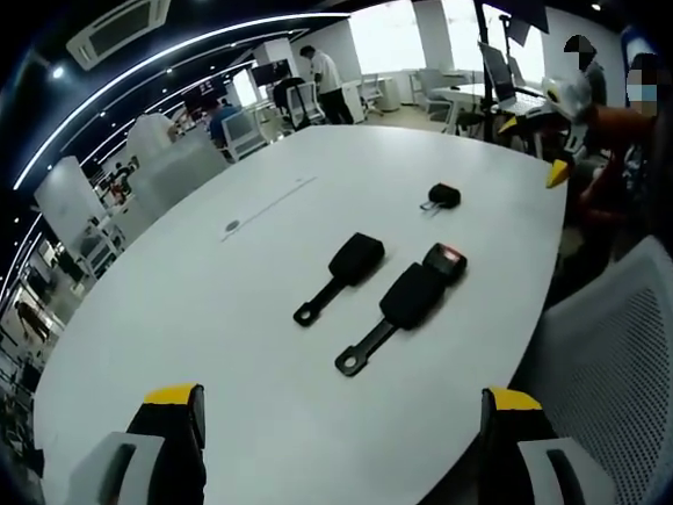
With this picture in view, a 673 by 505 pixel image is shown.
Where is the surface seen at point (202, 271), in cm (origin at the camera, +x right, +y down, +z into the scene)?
(-26.6, 3.3, 43.6)

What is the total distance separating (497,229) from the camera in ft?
1.09

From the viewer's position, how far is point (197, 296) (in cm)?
38.6

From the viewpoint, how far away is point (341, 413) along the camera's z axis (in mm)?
208

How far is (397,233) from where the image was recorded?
1.231 ft

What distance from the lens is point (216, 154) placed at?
103.1 centimetres

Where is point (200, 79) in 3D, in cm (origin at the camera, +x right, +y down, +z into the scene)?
(-266.6, -346.2, 338.9)

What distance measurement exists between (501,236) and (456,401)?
25.8cm

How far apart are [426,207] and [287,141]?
749 mm

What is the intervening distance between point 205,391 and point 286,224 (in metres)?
0.33

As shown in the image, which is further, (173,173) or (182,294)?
(173,173)

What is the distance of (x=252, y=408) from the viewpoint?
22.8 centimetres

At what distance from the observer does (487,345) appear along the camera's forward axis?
21.7cm

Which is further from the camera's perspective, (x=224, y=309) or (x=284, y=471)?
(x=224, y=309)

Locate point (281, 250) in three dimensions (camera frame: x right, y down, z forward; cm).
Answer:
(-9.4, -0.4, 41.5)

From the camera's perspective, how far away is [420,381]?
21.3 centimetres

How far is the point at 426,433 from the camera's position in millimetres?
173

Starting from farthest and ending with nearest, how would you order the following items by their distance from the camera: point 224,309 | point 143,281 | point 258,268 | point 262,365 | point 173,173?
point 173,173, point 143,281, point 258,268, point 224,309, point 262,365

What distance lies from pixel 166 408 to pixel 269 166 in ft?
2.55

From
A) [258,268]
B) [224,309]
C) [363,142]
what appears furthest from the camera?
[363,142]

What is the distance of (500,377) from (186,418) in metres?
0.27

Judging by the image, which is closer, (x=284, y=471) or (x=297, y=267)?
(x=284, y=471)

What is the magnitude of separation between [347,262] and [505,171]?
1.455 ft
